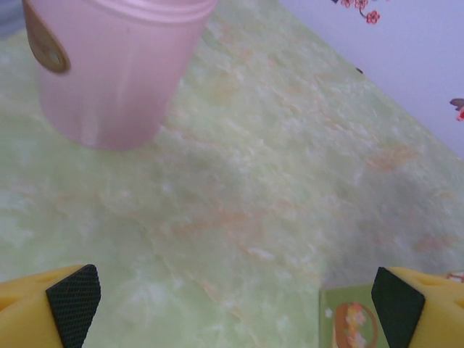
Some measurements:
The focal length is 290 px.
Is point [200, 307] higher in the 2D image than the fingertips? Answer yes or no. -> no
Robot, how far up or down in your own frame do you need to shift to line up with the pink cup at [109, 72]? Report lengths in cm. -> up 4.3
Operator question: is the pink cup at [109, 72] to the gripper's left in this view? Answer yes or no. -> yes
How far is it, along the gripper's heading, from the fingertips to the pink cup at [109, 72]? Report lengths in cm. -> 10.7
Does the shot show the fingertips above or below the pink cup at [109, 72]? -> below
